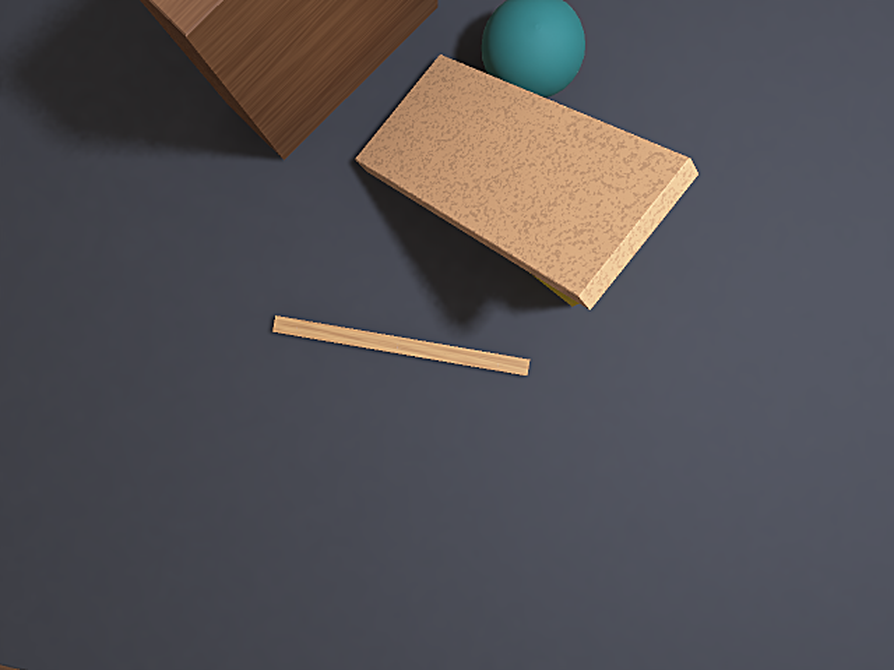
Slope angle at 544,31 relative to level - 8 deg
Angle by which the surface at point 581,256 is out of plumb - 50 deg
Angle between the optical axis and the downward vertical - 2 deg
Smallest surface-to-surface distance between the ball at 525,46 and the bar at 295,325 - 142 mm
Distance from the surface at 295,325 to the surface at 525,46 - 197 mm
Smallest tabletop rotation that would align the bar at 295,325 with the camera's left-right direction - 10 deg
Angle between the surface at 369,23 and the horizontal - 90 deg
